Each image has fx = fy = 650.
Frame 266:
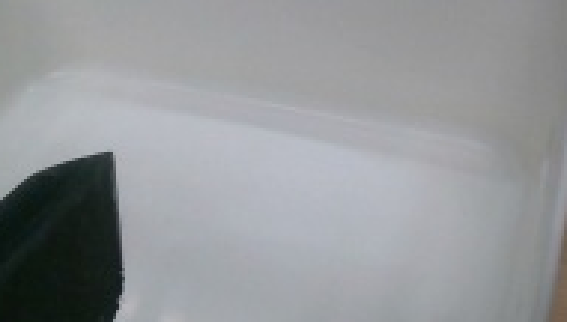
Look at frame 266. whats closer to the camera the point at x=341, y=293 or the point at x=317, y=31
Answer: The point at x=341, y=293 is nearer the lens.
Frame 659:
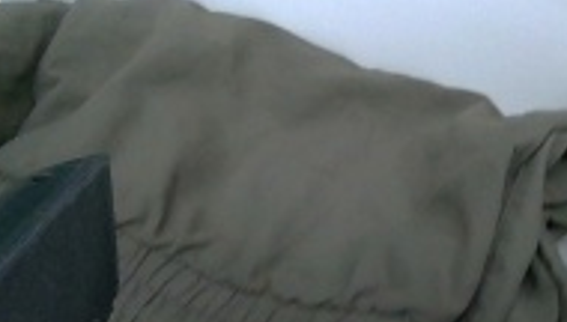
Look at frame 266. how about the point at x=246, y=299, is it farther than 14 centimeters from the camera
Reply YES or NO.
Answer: YES
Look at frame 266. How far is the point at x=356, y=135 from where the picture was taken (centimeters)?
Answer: Approximately 29.5 centimeters.
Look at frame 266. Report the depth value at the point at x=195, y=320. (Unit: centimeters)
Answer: It's 24.4 centimeters away.
